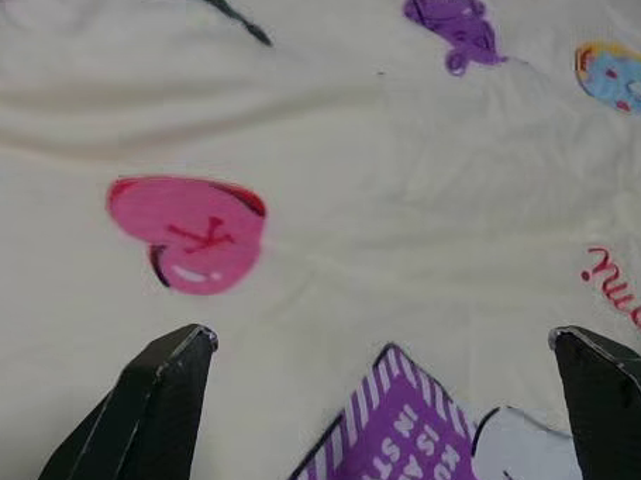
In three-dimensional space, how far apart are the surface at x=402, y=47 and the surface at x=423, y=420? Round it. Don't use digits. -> twenty-four centimetres
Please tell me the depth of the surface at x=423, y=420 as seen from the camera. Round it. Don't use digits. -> twenty-three centimetres
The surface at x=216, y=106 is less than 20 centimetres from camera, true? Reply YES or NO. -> NO
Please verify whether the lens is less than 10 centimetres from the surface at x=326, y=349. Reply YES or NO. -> NO
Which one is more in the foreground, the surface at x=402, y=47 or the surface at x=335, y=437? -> the surface at x=335, y=437
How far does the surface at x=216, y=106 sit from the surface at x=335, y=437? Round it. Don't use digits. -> eighteen centimetres
